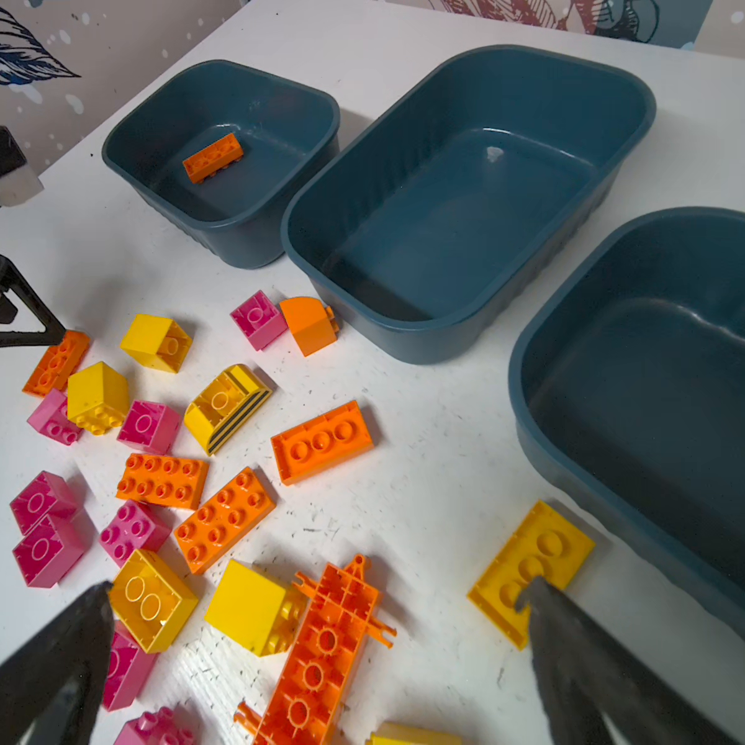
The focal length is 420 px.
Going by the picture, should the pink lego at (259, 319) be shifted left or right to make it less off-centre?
Right.

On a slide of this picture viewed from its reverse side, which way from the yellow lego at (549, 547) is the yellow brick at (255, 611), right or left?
Right.

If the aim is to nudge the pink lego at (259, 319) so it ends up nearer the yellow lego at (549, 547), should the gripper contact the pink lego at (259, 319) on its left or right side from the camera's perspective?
Left.

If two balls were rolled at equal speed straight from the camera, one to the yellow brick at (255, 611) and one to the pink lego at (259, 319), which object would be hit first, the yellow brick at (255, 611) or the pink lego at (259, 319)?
The yellow brick.

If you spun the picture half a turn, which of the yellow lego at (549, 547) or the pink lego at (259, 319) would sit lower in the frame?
The pink lego.

